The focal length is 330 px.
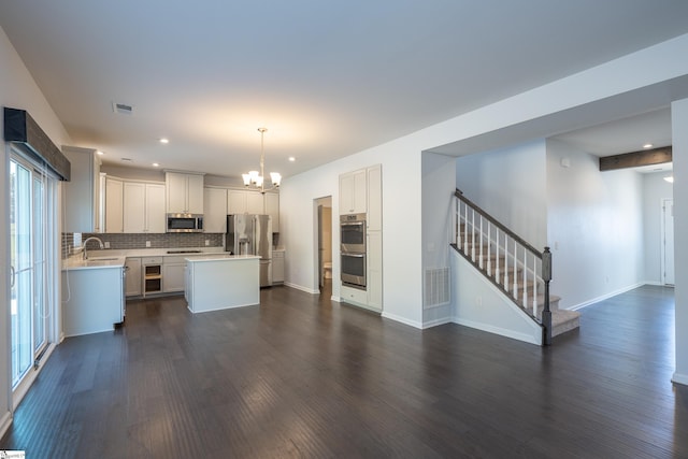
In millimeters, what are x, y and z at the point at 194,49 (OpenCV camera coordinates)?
(-1134, -1357, 2475)

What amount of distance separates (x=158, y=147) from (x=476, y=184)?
547cm

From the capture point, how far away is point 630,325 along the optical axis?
456cm

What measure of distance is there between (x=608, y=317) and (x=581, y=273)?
0.87 meters

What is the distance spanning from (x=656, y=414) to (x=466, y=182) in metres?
4.41

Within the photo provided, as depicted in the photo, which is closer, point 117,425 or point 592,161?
point 117,425

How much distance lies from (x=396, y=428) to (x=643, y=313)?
17.4 ft

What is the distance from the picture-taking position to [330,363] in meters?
3.31

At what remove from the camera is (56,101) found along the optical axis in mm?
3434

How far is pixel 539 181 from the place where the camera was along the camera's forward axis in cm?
506

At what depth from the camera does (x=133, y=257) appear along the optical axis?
254 inches

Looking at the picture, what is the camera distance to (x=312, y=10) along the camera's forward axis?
2.05m

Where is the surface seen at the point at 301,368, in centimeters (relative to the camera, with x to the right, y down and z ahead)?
(-42, 136, 320)

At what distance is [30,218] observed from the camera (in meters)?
3.13

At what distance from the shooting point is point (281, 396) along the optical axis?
2652mm

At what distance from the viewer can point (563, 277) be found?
17.3 feet

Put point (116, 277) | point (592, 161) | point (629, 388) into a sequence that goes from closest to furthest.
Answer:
point (629, 388), point (116, 277), point (592, 161)

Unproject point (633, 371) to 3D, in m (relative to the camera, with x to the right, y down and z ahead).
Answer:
(2.73, 1.34, 3.08)

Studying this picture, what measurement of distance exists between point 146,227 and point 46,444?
18.1ft

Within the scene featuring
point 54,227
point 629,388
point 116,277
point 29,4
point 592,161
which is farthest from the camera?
point 592,161

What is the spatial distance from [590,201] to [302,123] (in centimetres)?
537

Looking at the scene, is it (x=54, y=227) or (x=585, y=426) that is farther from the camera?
(x=54, y=227)

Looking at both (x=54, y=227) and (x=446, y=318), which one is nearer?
(x=54, y=227)
